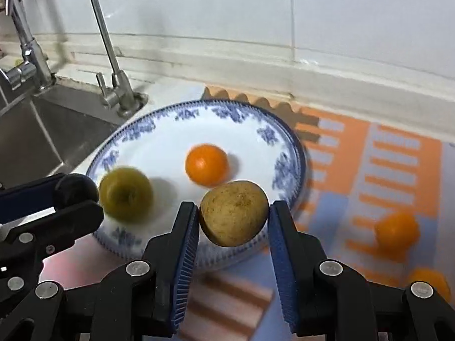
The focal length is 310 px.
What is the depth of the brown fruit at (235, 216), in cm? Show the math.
Real span ≈ 2.4 cm
Edges: (224, 184), (245, 243)
Span in the image = √((245 - 224)² + (243 - 184)²) = 63 px
Depth = focal length · real span / span in the image = 310 · 2.4 / 63 = 11.8 cm
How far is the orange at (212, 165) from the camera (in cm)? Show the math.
Real span ≈ 4.2 cm
Edges: (184, 165), (231, 165)
Span in the image = 231 - 184 = 47 px
Depth = focal length · real span / span in the image = 310 · 4.2 / 47 = 27.7 cm
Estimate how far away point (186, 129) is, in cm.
34.8
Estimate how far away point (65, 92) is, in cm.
51.4
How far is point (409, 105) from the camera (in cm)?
30.8
